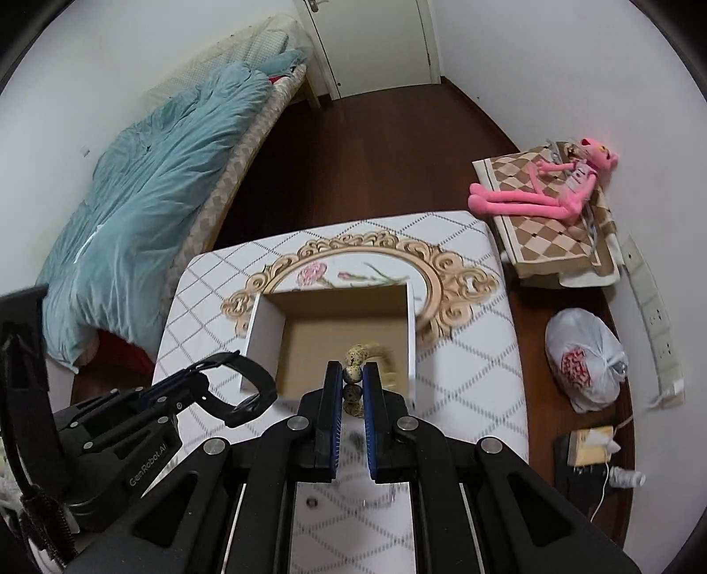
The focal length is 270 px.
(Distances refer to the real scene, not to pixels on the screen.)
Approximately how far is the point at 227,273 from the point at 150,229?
217 mm

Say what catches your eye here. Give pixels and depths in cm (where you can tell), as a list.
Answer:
- wooden bead bracelet [356,356]
- white plastic bag [583,362]
- pink plush toy [539,194]: 60.3 cm

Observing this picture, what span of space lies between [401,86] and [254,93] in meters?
1.513

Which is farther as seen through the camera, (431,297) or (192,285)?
(192,285)

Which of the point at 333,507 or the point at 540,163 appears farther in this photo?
the point at 540,163

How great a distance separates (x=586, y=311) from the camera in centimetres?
54.4

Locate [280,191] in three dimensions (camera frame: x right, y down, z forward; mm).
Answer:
(-363, -557, 1288)

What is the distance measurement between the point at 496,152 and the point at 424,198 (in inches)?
21.74

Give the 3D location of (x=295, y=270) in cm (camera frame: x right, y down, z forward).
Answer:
(-8.6, -4.6, 41.1)

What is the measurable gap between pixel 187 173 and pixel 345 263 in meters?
0.501

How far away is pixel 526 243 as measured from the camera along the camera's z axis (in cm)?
58.1

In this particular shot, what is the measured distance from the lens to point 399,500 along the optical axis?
229 mm

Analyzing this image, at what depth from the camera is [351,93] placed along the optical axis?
5.857 feet

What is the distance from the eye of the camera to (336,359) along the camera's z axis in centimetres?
32.3

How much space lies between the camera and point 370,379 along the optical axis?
0.111 metres

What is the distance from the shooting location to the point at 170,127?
1.150 metres

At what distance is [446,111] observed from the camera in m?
1.369

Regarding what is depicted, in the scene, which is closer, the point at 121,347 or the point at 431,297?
the point at 431,297
